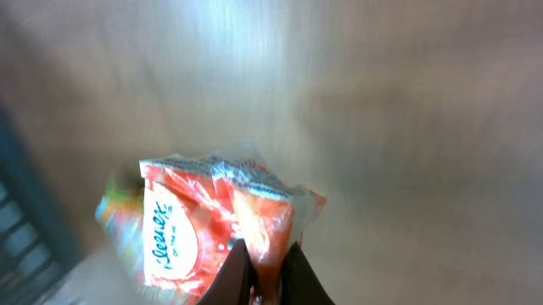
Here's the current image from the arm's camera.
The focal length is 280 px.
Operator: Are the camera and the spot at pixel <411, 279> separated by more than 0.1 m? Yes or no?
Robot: Yes.
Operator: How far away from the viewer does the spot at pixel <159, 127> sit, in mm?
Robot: 212 mm.
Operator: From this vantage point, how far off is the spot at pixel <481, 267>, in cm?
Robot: 14.6 cm.
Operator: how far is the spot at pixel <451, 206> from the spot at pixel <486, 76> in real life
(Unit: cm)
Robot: 6.5 cm.
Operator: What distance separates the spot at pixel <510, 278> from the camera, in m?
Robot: 0.142 m.
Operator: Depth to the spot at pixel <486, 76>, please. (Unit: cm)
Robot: 11.4 cm.
